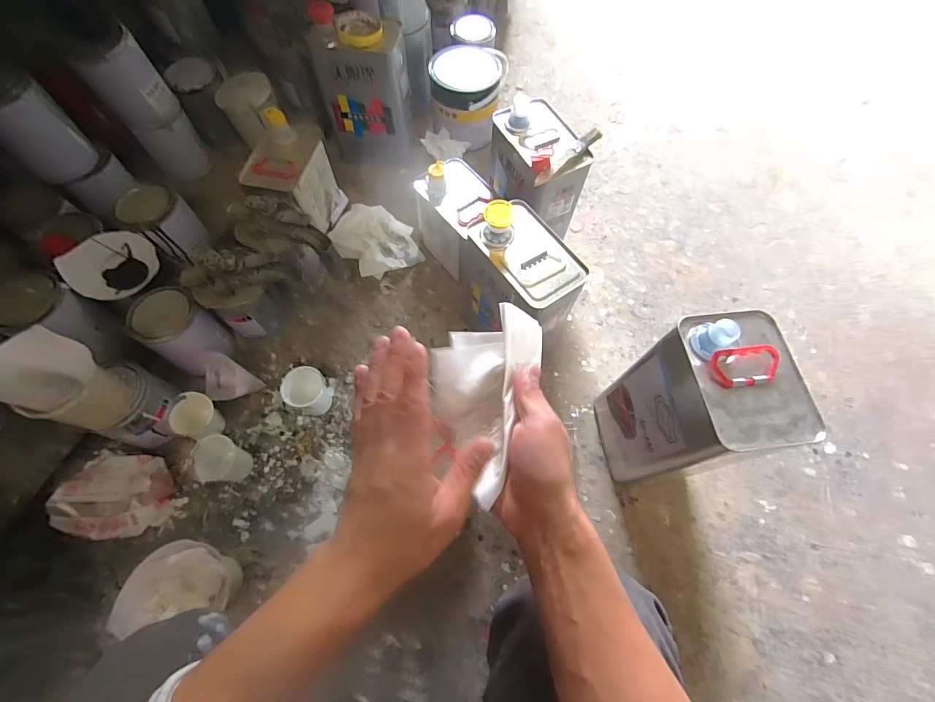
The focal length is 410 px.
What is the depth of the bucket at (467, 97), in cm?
96.8
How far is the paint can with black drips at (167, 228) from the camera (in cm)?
71.8
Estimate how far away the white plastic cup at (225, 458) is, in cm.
66.1
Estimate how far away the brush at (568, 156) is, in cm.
64.7
